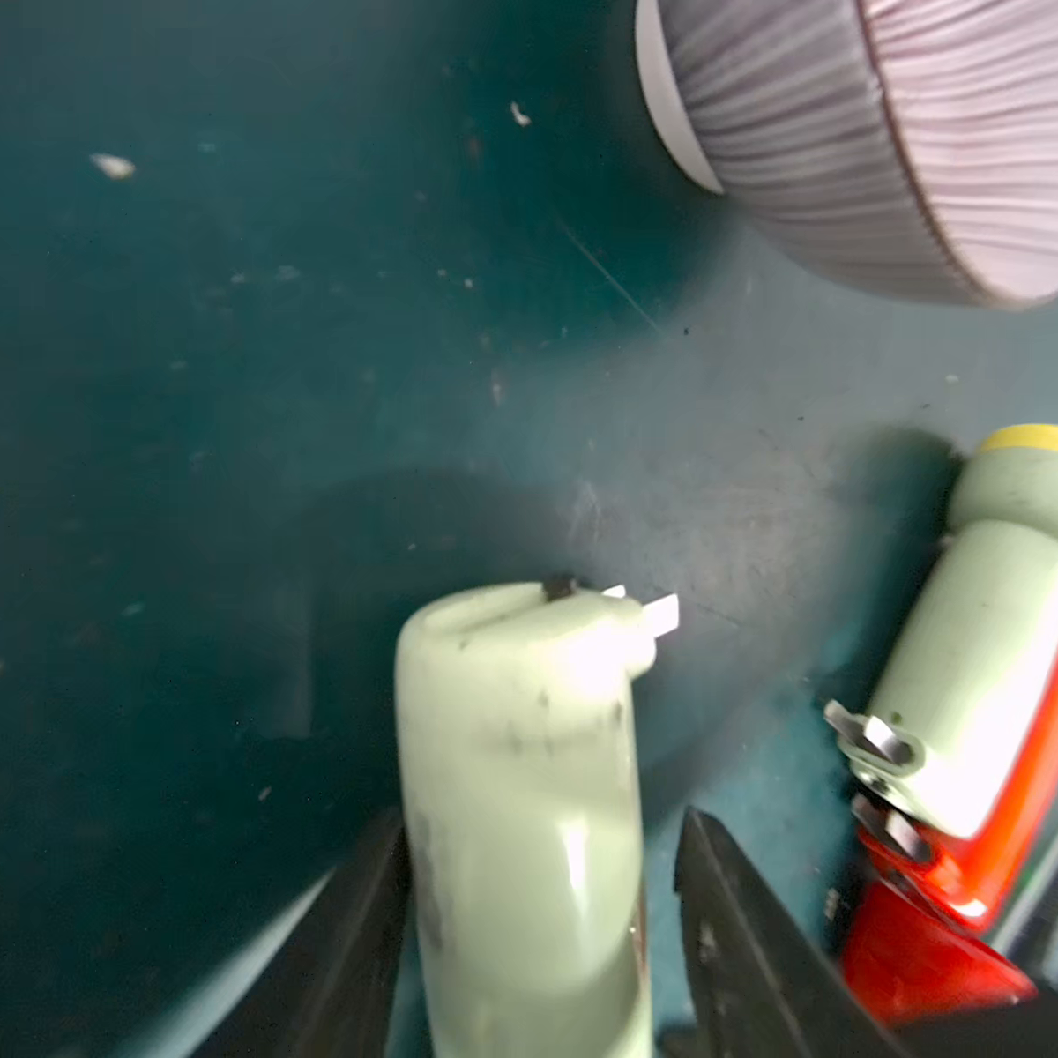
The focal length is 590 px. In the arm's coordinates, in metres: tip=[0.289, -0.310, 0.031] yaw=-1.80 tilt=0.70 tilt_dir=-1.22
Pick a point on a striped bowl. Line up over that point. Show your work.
Striped bowl: pixel (916, 137)
Where the gripper would land: (545, 846)
Error right in the image ≈ 0.027 m
Error up in the image ≈ 0.094 m
Image right, in the arm's axes = (cos(yaw), sin(yaw)) = (cos(-1.80), sin(-1.80)) = (-0.227, -0.974)
Image up, in the arm's axes = (-sin(yaw), cos(yaw)) = (0.974, -0.227)
Move = error right · image right + error up · image up = 0.027 · (-0.227, -0.974) + 0.094 · (0.974, -0.227) = (0.085, -0.048) m
New position = tip + move = (0.289, -0.310) + (0.085, -0.048) = (0.374, -0.358) m
Distance to move = √(0.085² + (-0.048)²) = 0.098 m
Lined up to begin with (within 0.02 m)? 0.098 ≥ 0.02, so no
